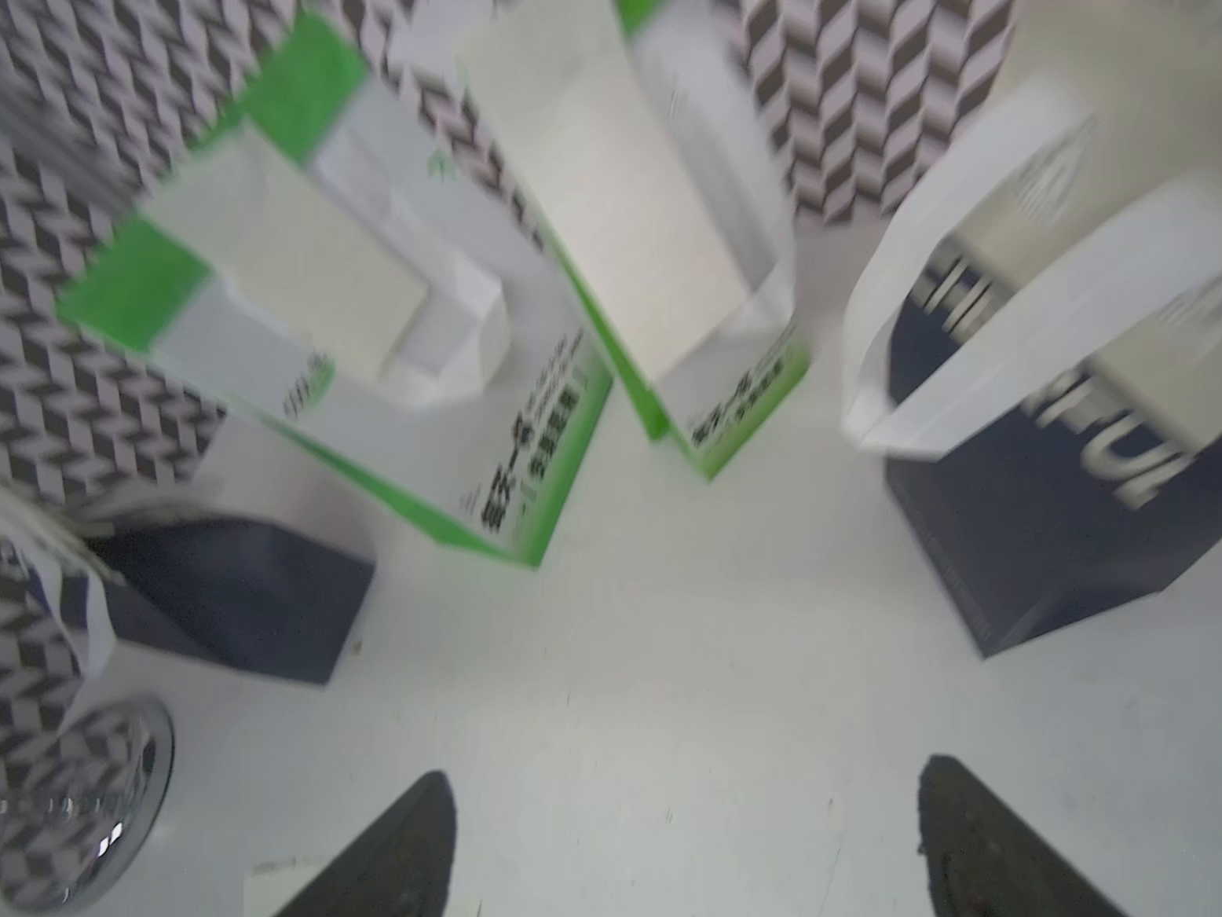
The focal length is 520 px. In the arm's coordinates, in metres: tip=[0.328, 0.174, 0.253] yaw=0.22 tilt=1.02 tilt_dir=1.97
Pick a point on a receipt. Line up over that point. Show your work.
Receipt: pixel (316, 269)
Going straight down, the gripper lands at: (780, 814)
Gap right in the image ~ -0.206 m
Gap up in the image ~ 0.240 m
Image right, in the arm's axes = (cos(yaw), sin(yaw)) = (cos(0.22), sin(0.22)) = (0.976, 0.218)
Image up, in the arm's axes = (-sin(yaw), cos(yaw)) = (-0.218, 0.976)
Move = gap right * image right + gap up * image up = -0.206 * (0.976, 0.218) + 0.240 * (-0.218, 0.976) = (-0.253, 0.189) m
Goal = tip + move = (0.328, 0.174) + (-0.253, 0.189) = (0.075, 0.363) m
Distance to move = sqrt((-0.253)**2 + 0.189**2) = 0.316 m
Lined up to begin with (within 0.02 m)? 0.316 >= 0.02, so no
